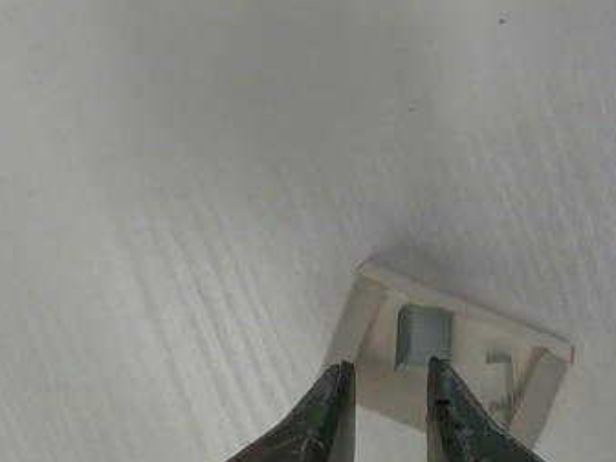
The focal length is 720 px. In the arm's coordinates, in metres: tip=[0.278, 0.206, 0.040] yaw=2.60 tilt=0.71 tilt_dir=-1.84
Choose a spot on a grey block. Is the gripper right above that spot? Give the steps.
Grey block: pixel (420, 334)
Where the gripper would land: (413, 347)
Offset right in the picture ≈ 0.002 m
Offset up in the picture ≈ 0.003 m
Picture right, in the arm's axes = (cos(yaw), sin(yaw)) = (cos(2.60), sin(2.60)) = (-0.857, 0.516)
Picture up, in the arm's axes = (-sin(yaw), cos(yaw)) = (-0.516, -0.857)
Move = offset right · picture right + offset up · picture up = 0.002 · (-0.857, 0.516) + 0.003 · (-0.516, -0.857) = (-0.003, -0.002) m
Target = tip + move = (0.278, 0.206) + (-0.003, -0.002) = (0.275, 0.204) m
Distance to move = √((-0.003)² + (-0.002)²) = 0.004 m
Lined up (within 0.02 m)? 0.004 < 0.02, so yes
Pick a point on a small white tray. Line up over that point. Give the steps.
Small white tray: pixel (534, 363)
Where the gripper would land: (413, 347)
Offset right in the picture ≈ 0.028 m
Offset up in the picture ≈ -0.003 m
Picture right, in the arm's axes = (cos(yaw), sin(yaw)) = (cos(2.60), sin(2.60)) = (-0.857, 0.516)
Picture up, in the arm's axes = (-sin(yaw), cos(yaw)) = (-0.516, -0.857)
Move = offset right · picture right + offset up · picture up = 0.028 · (-0.857, 0.516) + (-0.003) · (-0.516, -0.857) = (-0.022, 0.017) m
Target = tip + move = (0.278, 0.206) + (-0.022, 0.017) = (0.256, 0.223) m
Distance to move = √((-0.022)² + 0.017²) = 0.028 m
Lined up to begin with (within 0.02 m)? 0.028 ≥ 0.02, so no
